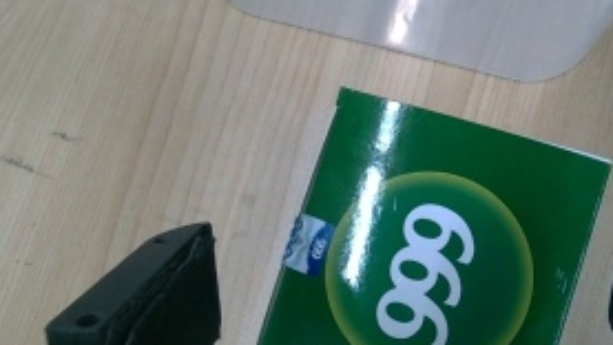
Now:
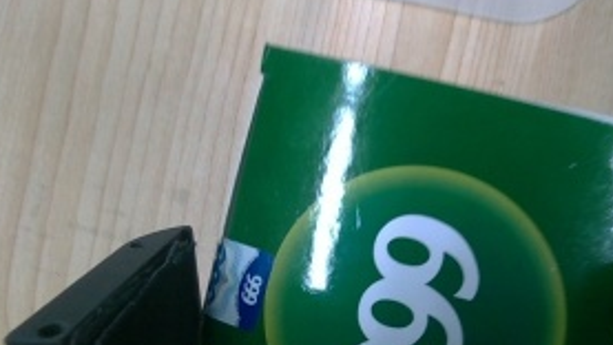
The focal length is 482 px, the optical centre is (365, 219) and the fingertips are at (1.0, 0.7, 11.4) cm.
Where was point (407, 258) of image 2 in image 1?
[426, 233]
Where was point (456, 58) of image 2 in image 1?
[475, 106]
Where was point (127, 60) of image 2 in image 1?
[217, 93]
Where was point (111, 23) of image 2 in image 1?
[208, 64]
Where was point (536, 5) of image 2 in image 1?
[539, 69]
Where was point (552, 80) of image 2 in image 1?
[549, 127]
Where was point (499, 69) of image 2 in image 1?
[507, 116]
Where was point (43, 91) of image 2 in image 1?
[150, 113]
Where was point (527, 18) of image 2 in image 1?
[532, 78]
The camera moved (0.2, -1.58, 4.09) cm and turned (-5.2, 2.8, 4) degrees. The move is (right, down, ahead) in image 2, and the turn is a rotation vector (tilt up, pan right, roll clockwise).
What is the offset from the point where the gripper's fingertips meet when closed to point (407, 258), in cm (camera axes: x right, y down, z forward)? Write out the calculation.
Same point in image 1: (426, 233)
Lens distortion: small
With the camera's turn undone = (426, 233) rotated by (5.2, -2.8, -4) degrees = (402, 186)
Shift in y = 186 − 258 = -72 px
Pixels from centre = 186 − 219 = -33 px
Depth = (focal length × move down − pixels from centre × move ahead) / shift = (482 × (-1.58) − (-33) × 4.09) / (-72) = (-761.56 − (-134.97)) / (-72) = -626.59 / (-72) = 8.7 cm
Right of the camera = (x − centre x) × depth / focal length = (407 − 365) × 8.7 / 482 = 0.8 cm
Down from the camera = (y − centre y) × depth / focal length = (258 − 219) × 8.7 / 482 = 0.7 cm
From the fingertips = (right, down, depth) − fingertips = (0.8, 0.7, 8.7) − (1.0, 0.7, 11.4) = (-0.2, 0.0, -2.7) cm
Between the fingers? maybe
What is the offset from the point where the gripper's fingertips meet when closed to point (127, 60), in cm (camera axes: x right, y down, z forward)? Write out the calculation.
Same point in image 1: (217, 93)
Lens distortion: small
With the camera's turn undone = (217, 93) rotated by (5.2, -2.8, -4) degrees = (176, 55)
Shift in x = 176 − 127 = 49 px
Pixels from centre = 176 − 365 = -189 px
Depth = (focal length × move right − pixels from centre × move ahead) / shift = (482 × 0.2 − (-189) × 4.09) / 49 = (96.4 − (-773.01)) / 49 = 869.41 / 49 = 17.7 cm
Right of the camera = (x − centre x) × depth / focal length = (127 − 365) × 17.7 / 482 = -8.7 cm
Down from the camera = (y − centre y) × depth / focal length = (60 − 219) × 17.7 / 482 = -5.8 cm
From the fingertips = (right, down, depth) − fingertips = (-8.7, -5.8, 17.7) − (1.0, 0.7, 11.4) = (-9.7, -6.5, 6.3) cm
Between the fingers? no
